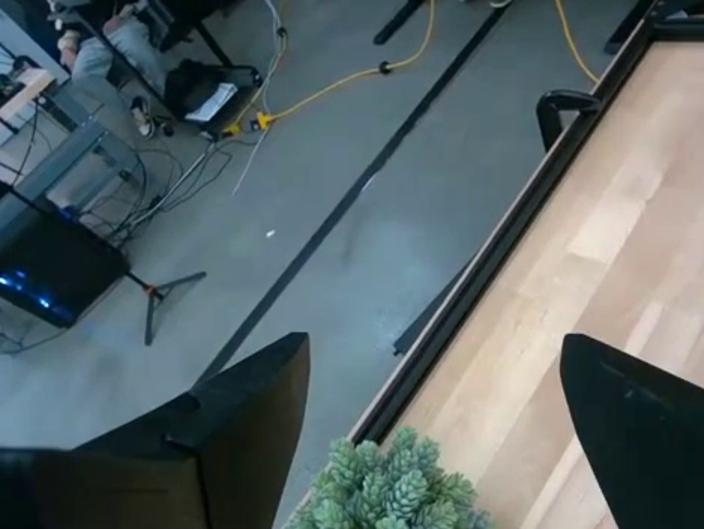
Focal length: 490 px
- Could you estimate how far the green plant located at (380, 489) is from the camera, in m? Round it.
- 0.3m
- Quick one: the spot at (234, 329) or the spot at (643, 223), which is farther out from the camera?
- the spot at (234, 329)
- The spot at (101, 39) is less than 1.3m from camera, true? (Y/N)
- N
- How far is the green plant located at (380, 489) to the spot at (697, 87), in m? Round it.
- 0.6m
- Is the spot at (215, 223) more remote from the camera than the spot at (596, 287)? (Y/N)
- Y
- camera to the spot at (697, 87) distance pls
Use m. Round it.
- 0.5m
